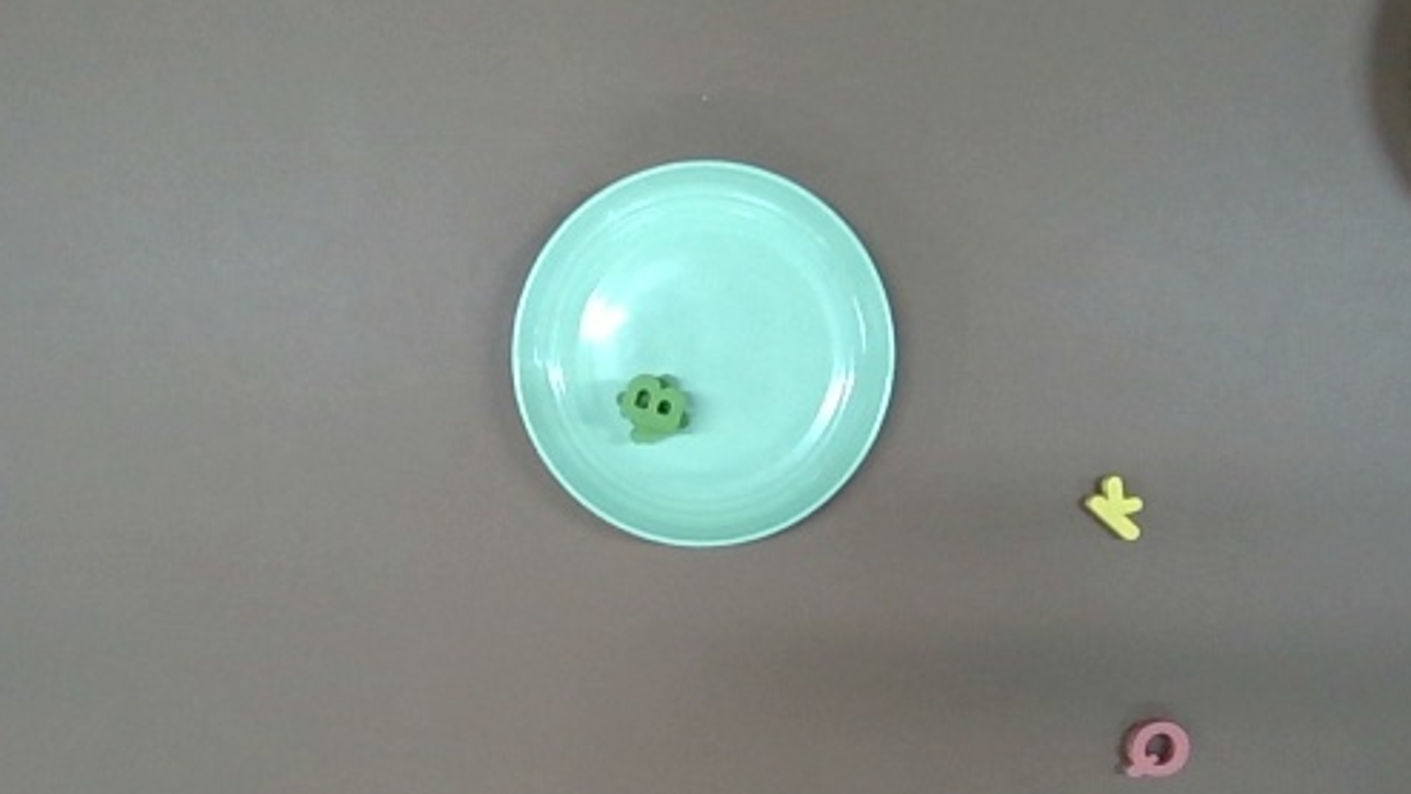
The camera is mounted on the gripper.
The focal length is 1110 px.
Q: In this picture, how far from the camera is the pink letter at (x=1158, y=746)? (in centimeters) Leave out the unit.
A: 62.9
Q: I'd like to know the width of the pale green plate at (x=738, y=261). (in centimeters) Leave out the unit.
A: 20.0
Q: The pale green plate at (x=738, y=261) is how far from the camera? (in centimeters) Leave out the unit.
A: 59.1
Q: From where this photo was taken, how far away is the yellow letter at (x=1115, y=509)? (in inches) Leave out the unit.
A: 23.9
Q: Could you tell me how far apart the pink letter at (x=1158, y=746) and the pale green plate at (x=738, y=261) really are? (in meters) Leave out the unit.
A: 0.363
